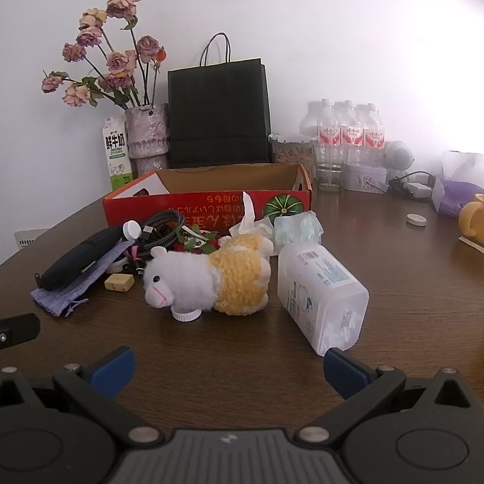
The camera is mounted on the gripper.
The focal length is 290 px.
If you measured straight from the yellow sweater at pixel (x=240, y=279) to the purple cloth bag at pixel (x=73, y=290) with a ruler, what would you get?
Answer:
Approx. 210 mm.
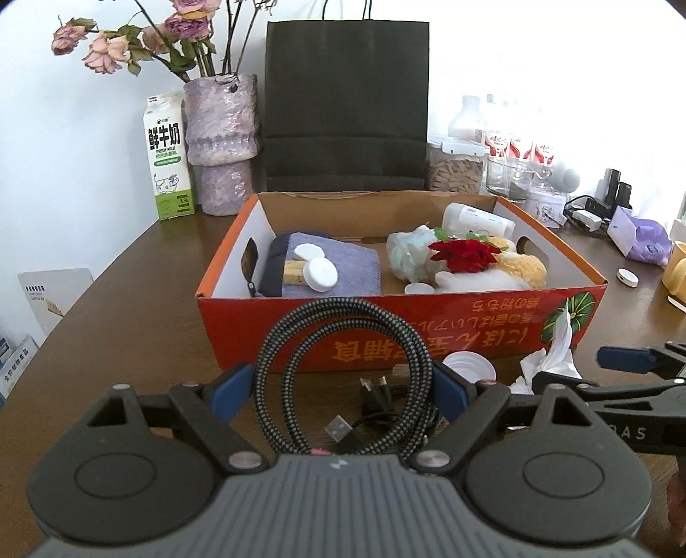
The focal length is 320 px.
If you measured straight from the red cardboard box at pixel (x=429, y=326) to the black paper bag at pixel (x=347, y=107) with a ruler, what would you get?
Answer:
Approx. 378 mm.
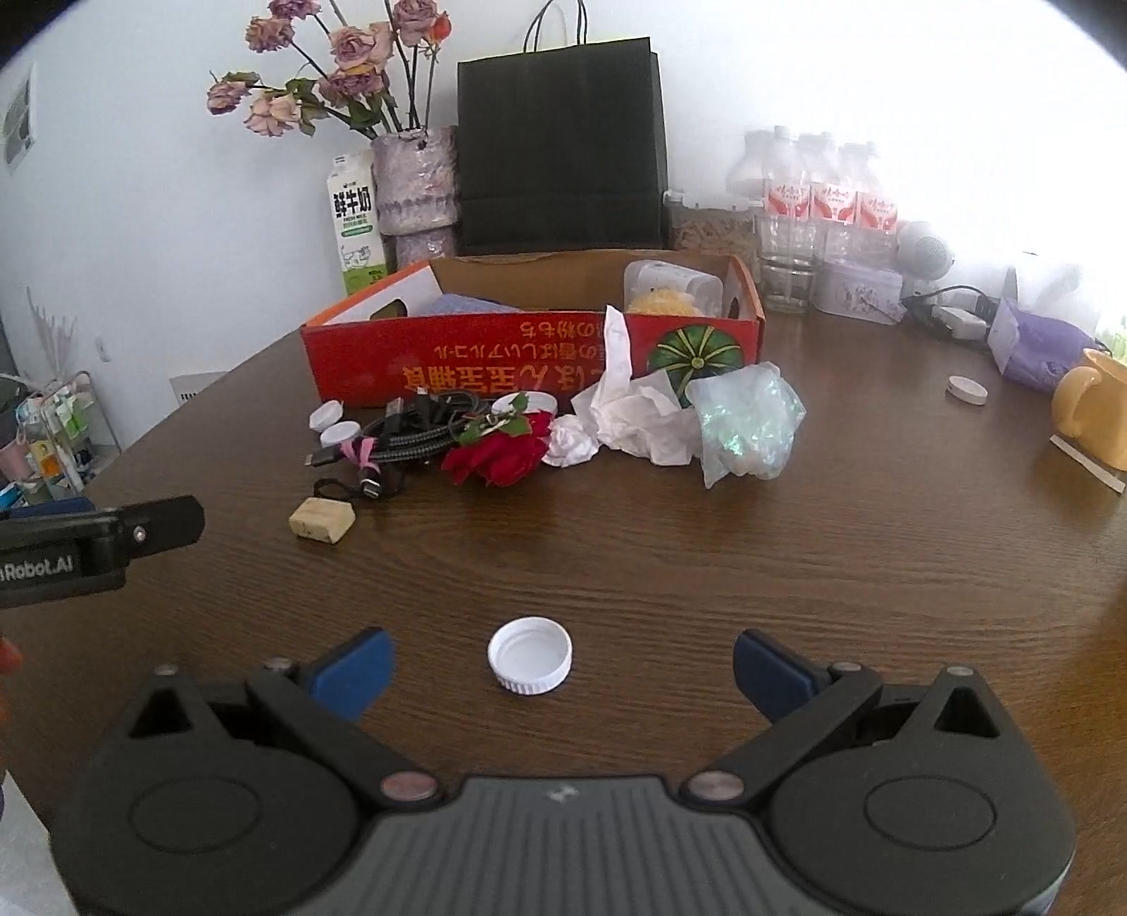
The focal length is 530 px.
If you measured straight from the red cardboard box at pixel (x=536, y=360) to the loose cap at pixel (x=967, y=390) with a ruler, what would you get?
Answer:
Approx. 368 mm.
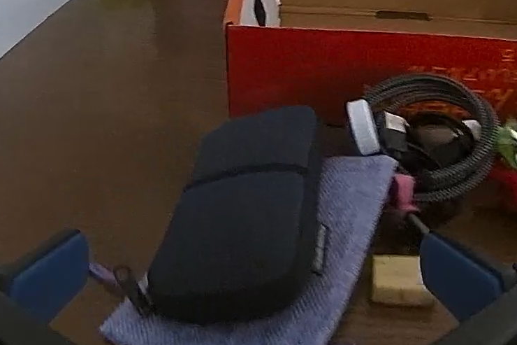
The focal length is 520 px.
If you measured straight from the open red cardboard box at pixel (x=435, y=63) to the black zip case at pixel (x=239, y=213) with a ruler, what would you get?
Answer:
Approx. 169 mm.
